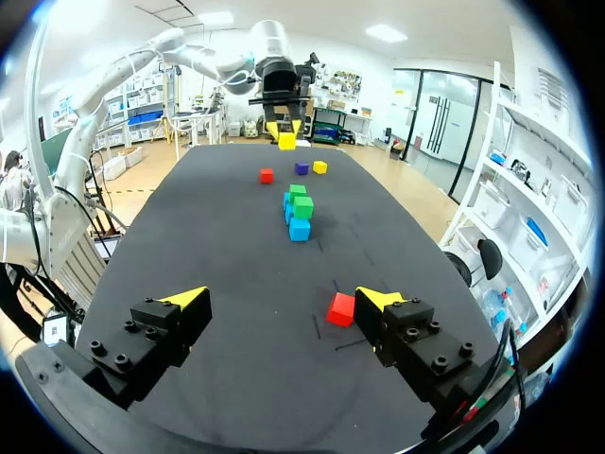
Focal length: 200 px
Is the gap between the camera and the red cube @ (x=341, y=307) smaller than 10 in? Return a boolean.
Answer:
true
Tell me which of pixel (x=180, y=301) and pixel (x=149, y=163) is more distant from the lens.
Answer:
pixel (x=149, y=163)
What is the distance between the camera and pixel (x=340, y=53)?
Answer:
130.4 in
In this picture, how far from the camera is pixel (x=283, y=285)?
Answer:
10.7 in
